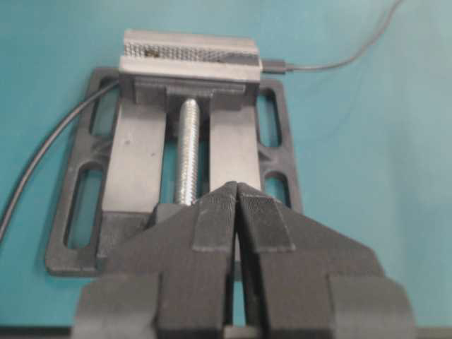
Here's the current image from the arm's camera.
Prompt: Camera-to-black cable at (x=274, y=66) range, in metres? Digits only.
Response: 0.348

